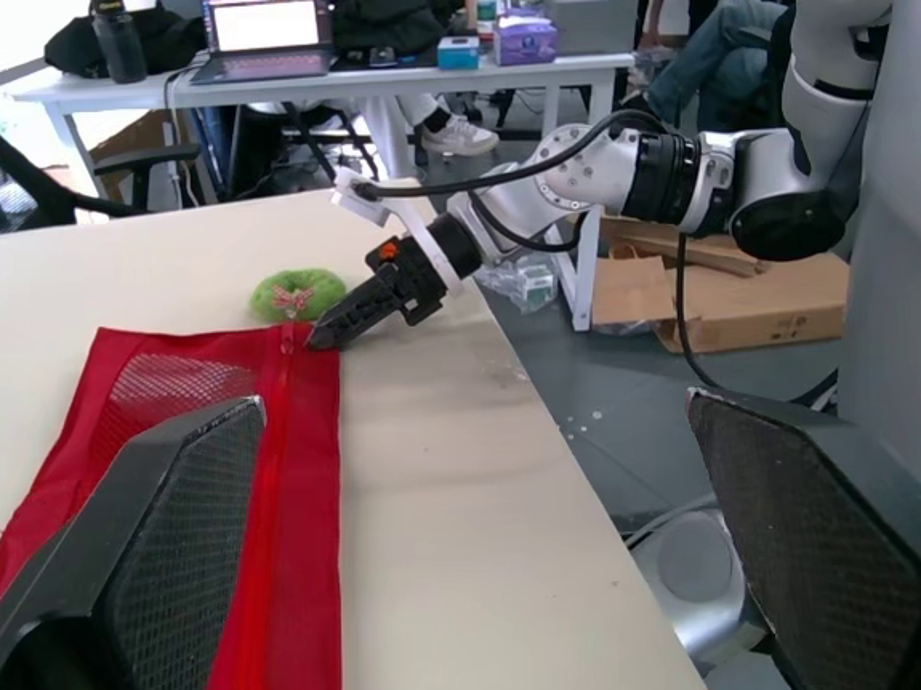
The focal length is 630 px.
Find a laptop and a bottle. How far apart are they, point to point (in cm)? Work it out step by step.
Laptop: at (268, 20), depth ≈ 139.3 cm
Bottle: at (116, 31), depth ≈ 127.5 cm
Difference in the image plane ≈ 29.5 cm
Depth difference = 139.3 - 127.5 = 11.8 cm
Straight-line distance = sqrt(difference in the image plane^2 + depth difference^2) = sqrt(29.5^2 + 11.8^2) = 31.8 cm
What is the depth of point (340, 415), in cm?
39.5
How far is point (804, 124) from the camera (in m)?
0.355
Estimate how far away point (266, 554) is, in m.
0.298
